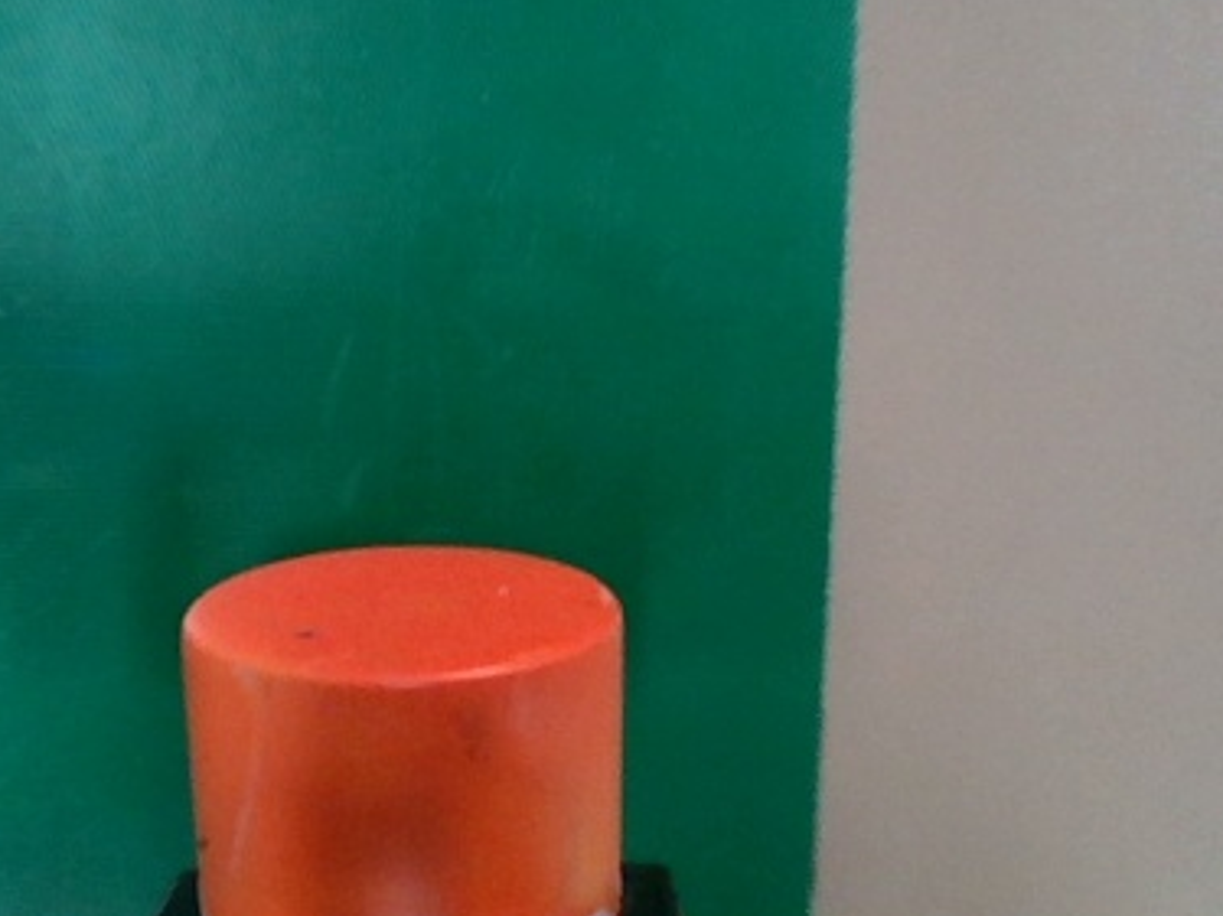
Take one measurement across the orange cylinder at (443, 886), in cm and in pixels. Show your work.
Actual size ≈ 4.2 cm
Edge pixels: (203, 886), (618, 886)
Apparent size = 618 − 203 = 415 px
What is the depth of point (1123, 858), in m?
0.30
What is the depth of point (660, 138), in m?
0.17
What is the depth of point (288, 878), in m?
0.12
